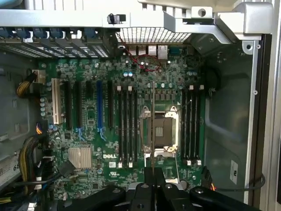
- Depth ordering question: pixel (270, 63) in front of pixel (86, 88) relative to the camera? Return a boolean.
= true
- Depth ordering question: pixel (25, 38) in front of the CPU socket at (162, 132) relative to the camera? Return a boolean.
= true
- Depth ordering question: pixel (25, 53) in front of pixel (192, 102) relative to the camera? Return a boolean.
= true
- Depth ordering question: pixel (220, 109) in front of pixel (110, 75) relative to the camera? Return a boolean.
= true
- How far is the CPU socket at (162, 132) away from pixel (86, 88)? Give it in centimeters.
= 17.3
